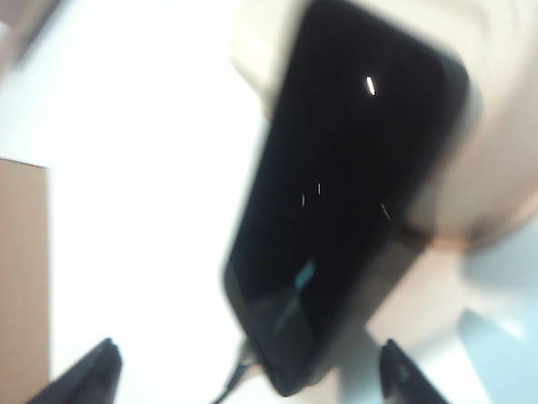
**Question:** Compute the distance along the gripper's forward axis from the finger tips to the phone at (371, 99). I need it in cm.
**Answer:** 7.4 cm

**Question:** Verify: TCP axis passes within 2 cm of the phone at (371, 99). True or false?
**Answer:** false

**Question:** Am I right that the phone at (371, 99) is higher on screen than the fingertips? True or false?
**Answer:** true

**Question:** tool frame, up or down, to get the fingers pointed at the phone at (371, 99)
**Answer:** up

